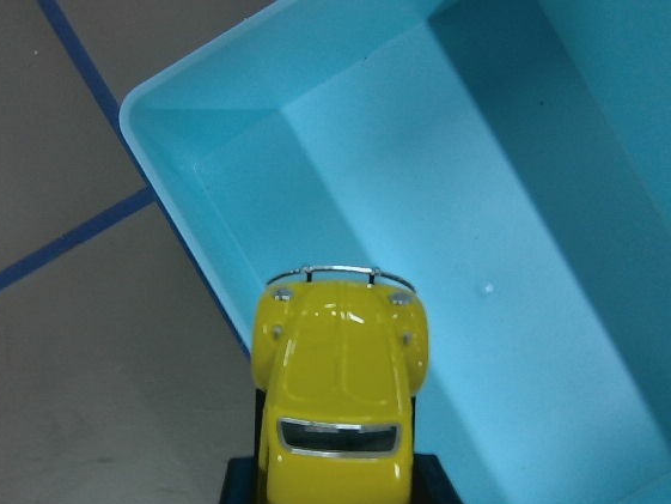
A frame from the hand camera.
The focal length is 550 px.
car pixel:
(336, 419)
